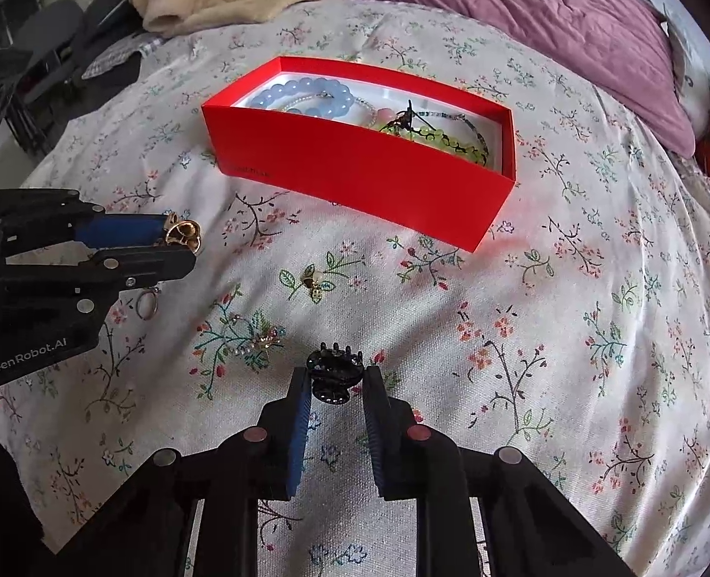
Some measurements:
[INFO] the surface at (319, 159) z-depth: 154 mm
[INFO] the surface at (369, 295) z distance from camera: 151 mm
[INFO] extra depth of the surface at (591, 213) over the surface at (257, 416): 69 mm
